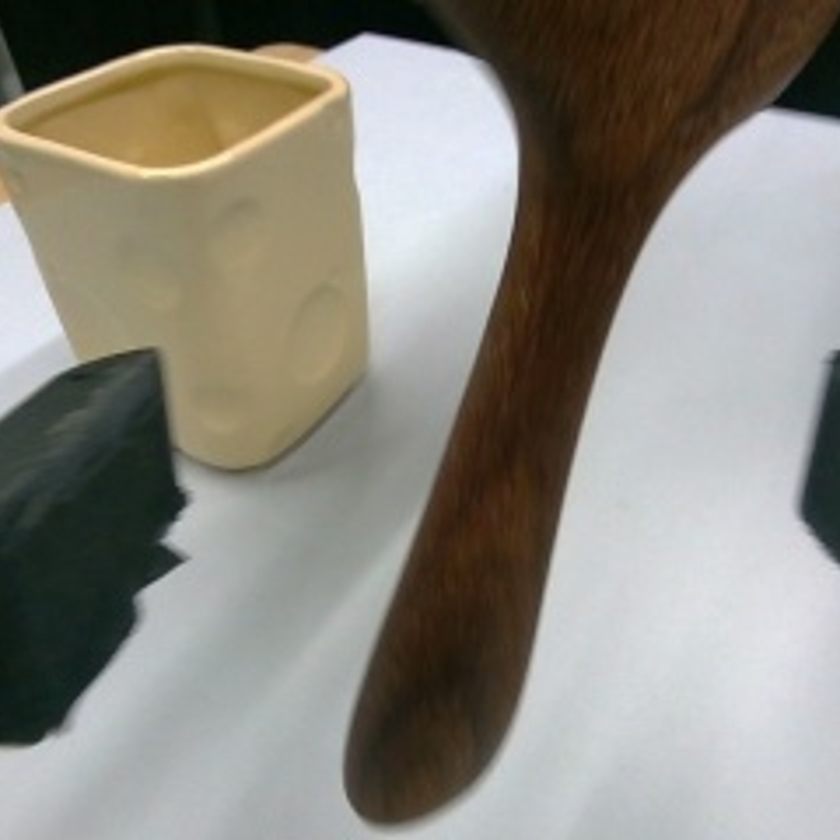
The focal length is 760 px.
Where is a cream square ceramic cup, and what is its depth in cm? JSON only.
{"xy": [218, 218], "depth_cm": 18.9}
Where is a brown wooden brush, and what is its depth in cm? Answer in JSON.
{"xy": [635, 78], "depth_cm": 8.1}
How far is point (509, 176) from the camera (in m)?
0.42
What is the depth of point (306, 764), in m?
0.18
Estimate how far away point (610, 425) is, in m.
0.27
